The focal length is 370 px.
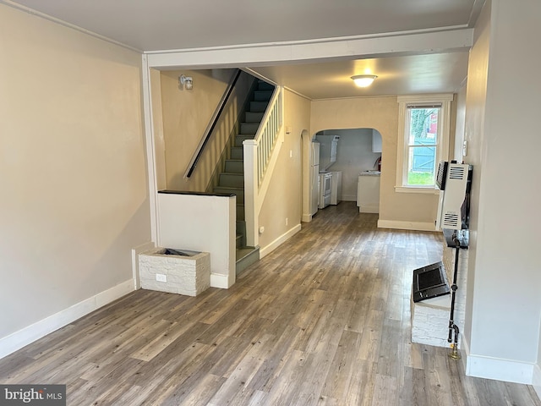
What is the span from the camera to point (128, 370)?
240cm

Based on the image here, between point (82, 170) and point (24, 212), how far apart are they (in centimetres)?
59

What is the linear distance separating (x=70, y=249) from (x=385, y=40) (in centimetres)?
305

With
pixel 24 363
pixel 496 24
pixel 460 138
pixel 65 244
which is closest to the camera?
pixel 496 24

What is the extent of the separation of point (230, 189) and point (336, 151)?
5.20 meters

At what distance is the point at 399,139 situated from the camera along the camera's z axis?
662 centimetres

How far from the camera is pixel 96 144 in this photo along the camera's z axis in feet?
10.4

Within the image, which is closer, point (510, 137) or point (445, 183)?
point (510, 137)

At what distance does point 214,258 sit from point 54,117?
6.30 feet

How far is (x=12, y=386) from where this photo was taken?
225 cm

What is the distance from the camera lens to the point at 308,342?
9.16ft

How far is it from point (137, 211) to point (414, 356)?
2.77 meters

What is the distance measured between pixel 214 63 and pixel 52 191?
70.6 inches

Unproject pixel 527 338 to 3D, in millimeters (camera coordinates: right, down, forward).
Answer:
(1538, 811, 2213)

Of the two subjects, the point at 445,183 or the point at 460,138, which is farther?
the point at 460,138

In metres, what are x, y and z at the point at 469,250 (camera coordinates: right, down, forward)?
(1.34, 0.32, 2.50)

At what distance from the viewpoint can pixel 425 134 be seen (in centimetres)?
658

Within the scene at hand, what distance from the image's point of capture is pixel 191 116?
4.66m

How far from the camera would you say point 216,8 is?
247 cm

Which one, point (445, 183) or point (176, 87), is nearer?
point (445, 183)

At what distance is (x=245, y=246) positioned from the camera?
4785 mm

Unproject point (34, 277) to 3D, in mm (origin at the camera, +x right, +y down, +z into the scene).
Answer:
(-1729, 548, 2711)

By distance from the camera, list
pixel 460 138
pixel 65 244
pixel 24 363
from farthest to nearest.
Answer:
pixel 460 138, pixel 65 244, pixel 24 363
